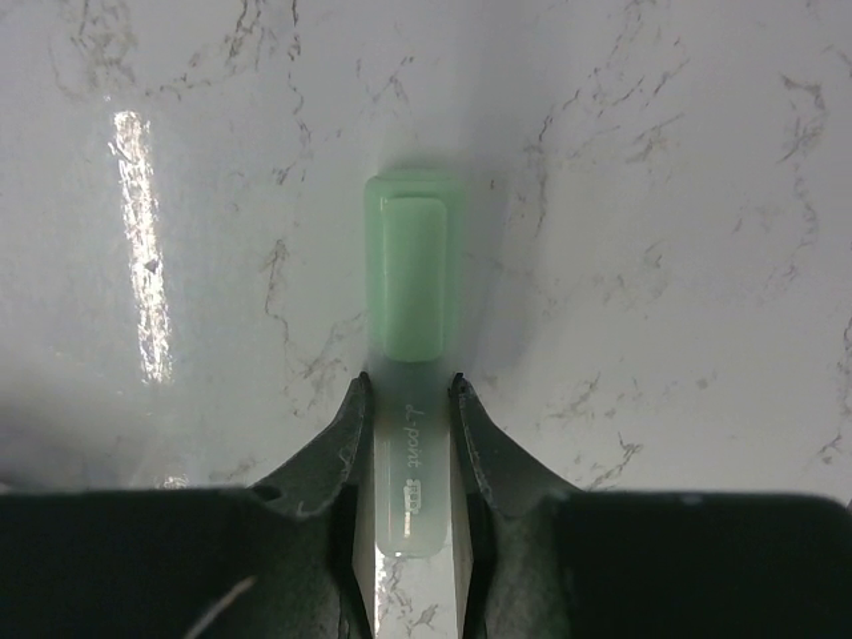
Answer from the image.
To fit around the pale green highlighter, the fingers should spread two centimetres.
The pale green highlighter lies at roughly twelve centimetres from the camera.
